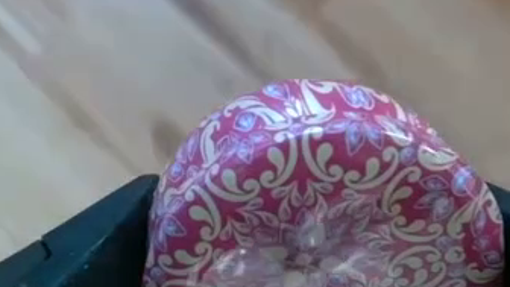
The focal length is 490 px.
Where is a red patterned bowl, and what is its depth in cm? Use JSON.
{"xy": [324, 234], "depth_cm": 8.5}
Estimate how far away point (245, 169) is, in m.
0.081
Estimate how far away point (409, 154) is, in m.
0.081
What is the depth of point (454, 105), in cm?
29.7
